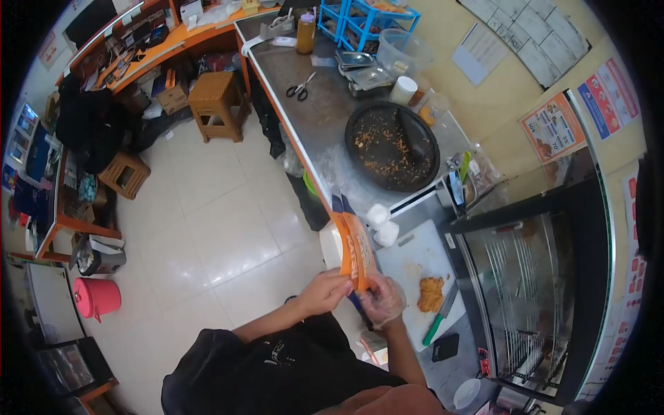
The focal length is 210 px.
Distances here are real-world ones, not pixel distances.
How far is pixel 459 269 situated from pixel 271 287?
4.147 ft

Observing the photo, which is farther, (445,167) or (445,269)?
(445,167)

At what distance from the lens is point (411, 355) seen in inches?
14.95

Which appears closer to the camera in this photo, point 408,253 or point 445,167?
point 408,253

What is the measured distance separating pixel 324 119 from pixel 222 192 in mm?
1106

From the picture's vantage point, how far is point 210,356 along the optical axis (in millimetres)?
730

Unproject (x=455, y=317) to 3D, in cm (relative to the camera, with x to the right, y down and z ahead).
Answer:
(50.9, 44.2, 64.9)

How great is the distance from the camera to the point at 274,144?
1.427 metres

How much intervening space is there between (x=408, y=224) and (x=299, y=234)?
89.1cm

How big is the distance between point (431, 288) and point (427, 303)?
55 millimetres

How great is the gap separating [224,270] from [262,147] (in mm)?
933

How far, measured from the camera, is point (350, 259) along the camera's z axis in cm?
42.3

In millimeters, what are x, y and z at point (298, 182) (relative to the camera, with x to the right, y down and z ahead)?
(-187, -149, 1375)

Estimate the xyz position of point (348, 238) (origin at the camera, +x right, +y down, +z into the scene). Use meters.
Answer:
(0.044, 0.066, 0.436)

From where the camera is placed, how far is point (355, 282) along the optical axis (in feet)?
1.373

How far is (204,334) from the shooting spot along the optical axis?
727mm

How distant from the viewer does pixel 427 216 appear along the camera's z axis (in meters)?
0.761

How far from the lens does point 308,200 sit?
1400 millimetres

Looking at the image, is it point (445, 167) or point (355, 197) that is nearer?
point (355, 197)

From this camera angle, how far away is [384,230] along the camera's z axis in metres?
0.669

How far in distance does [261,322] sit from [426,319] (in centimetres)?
58.1
